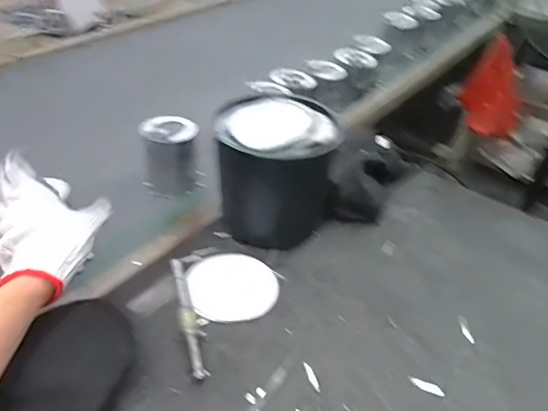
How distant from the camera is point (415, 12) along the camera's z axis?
1475mm

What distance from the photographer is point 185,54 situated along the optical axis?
5.763ft

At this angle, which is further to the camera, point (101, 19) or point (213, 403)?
point (101, 19)

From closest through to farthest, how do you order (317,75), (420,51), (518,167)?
1. (317,75)
2. (420,51)
3. (518,167)

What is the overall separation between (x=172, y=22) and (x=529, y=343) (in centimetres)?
157.5

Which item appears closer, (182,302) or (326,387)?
(326,387)

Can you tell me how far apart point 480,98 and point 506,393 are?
1.81m

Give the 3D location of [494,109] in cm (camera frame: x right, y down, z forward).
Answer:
(94.7, -41.4, 206.4)

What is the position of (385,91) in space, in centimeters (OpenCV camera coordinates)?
(28.2, -29.0, 121.6)

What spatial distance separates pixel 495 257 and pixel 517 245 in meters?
0.05

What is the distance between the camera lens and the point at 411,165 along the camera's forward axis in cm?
92.5

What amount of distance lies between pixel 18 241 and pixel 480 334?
1.825 ft

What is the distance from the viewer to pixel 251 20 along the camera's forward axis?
2.08m

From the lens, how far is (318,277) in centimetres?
68.7

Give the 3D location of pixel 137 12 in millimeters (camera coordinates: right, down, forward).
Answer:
(-470, -662, 1649)

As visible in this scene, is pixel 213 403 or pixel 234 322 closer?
pixel 213 403

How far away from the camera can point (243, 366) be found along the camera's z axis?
574 mm

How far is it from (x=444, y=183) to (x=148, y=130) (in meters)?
0.54

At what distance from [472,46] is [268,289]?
1.36m

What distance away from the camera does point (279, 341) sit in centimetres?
60.0

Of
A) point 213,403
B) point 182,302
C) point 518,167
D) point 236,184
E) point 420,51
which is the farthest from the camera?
point 518,167

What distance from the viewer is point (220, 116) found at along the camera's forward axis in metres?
0.71

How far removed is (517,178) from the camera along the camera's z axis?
203.9 centimetres
